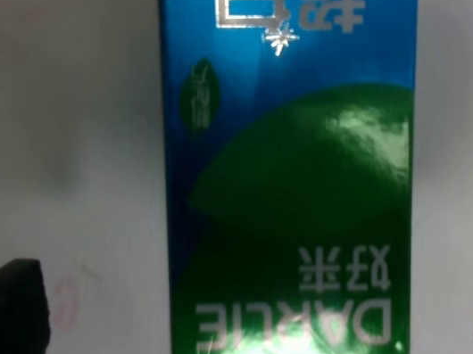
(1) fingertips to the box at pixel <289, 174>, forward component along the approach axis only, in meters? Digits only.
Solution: 0.006
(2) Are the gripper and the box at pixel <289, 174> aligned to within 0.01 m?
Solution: no
